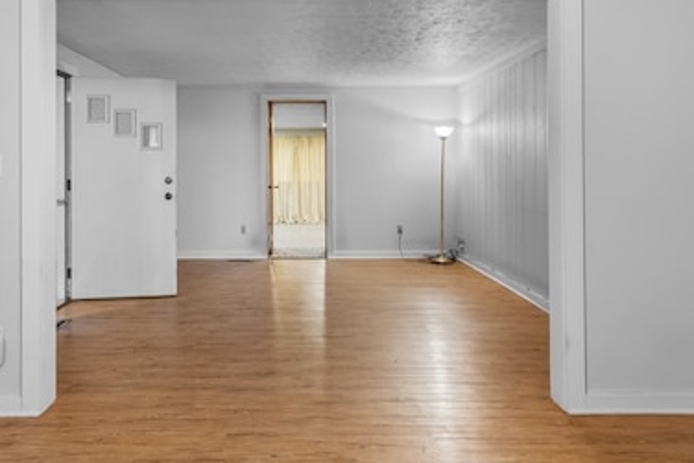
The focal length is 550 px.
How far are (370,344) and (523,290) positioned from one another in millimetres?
2252

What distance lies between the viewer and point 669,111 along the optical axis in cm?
285

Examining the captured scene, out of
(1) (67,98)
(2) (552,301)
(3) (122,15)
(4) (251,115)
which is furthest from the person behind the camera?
(4) (251,115)

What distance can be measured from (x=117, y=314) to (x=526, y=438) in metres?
3.32

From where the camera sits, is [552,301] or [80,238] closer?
[552,301]

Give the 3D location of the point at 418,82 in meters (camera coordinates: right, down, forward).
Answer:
(0.90, -1.96, 7.17)

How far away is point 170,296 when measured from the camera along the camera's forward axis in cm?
524

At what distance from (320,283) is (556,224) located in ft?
11.2

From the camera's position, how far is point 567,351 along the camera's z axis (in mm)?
2906

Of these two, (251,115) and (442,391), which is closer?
(442,391)

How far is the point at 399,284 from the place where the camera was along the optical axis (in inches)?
234

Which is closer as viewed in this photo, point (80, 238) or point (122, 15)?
point (122, 15)

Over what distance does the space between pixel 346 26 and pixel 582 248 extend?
8.39 feet

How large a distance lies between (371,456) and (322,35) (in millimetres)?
3463

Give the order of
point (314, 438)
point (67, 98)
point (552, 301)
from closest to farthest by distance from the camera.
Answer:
point (314, 438) → point (552, 301) → point (67, 98)

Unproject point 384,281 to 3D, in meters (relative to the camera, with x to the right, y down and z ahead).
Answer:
(0.38, 0.52, 6.12)

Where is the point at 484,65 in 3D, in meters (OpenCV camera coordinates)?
(1.48, -1.83, 6.08)

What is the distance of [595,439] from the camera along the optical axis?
264cm

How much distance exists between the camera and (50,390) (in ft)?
9.10

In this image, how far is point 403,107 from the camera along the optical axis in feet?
24.8

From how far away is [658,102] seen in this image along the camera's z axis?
284 centimetres

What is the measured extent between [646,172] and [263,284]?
3.92 m

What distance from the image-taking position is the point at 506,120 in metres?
5.85
